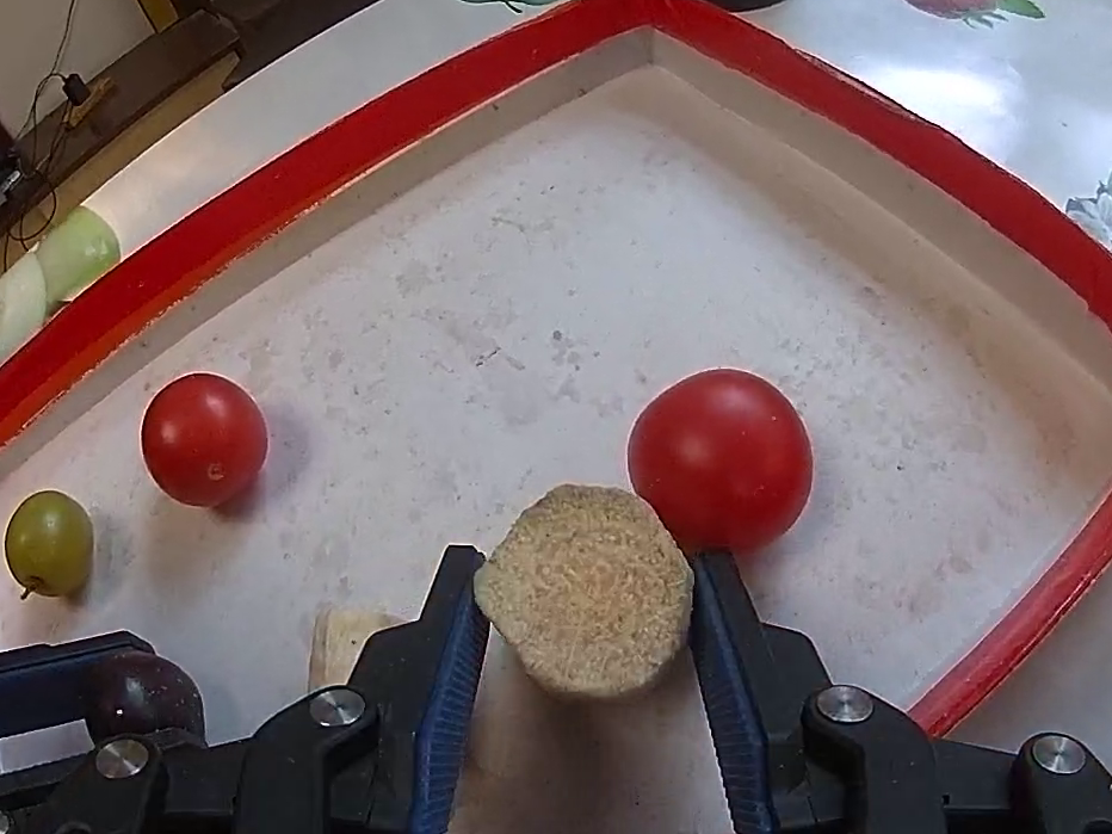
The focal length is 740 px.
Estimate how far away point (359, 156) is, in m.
0.21
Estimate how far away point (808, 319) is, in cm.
16.3
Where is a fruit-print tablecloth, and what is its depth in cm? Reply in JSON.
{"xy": [982, 60], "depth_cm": 21.2}
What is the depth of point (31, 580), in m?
0.14
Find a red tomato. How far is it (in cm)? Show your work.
Location: (718, 459)
Edge pixels: (665, 389), (784, 532)
Span in the image = √((784 - 665)² + (532 - 389)²) = 186 px
Physical span ≈ 3.2 cm
Distance from the camera = focal length · physical span / span in the image = 740 · 3.2 / 186 = 12.7 cm
